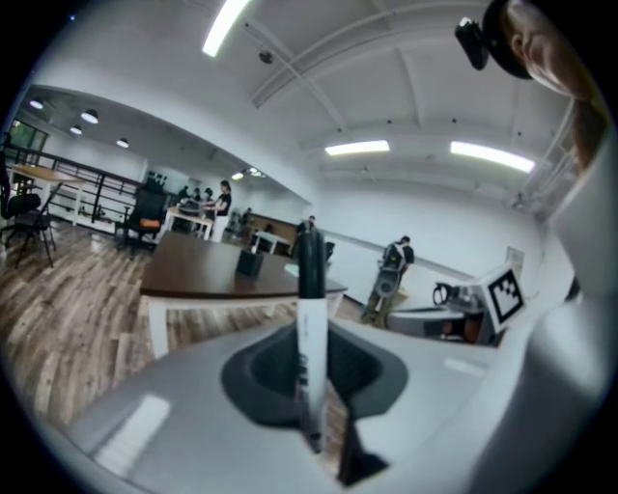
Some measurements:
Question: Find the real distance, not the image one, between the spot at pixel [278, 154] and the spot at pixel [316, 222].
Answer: 2.14 meters

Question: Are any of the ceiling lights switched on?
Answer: Yes, they are.

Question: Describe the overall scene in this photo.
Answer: A wide fisheye view shows a large indoor workspace with white walls, a wood-look floor and bright ceiling lights. A white and black pen-like object stands upright in the foreground, with a dark-topped table behind it. Several people are standing farther back, and part of a person's face with a head-mounted device appears at the upper right.

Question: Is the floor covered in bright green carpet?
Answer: No, it isn't.

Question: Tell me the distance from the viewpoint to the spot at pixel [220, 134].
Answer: 2.10 meters

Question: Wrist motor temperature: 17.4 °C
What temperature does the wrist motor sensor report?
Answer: 17.4 °C

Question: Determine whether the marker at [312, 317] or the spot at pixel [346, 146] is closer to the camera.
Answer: the marker at [312, 317]

